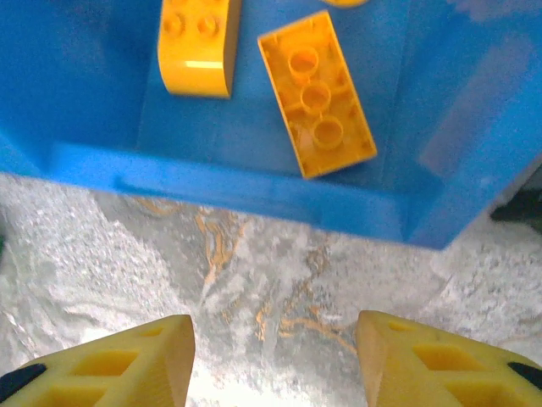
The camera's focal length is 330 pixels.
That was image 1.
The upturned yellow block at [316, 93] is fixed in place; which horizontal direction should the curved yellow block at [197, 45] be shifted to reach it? right
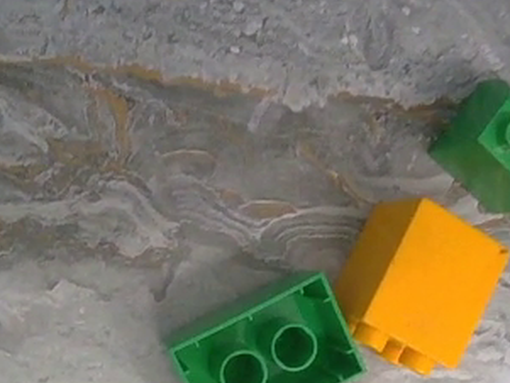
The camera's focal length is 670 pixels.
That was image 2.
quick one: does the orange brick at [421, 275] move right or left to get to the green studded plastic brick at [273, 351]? left
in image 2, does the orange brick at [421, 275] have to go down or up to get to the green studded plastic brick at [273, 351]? down
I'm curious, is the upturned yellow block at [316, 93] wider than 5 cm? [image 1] no
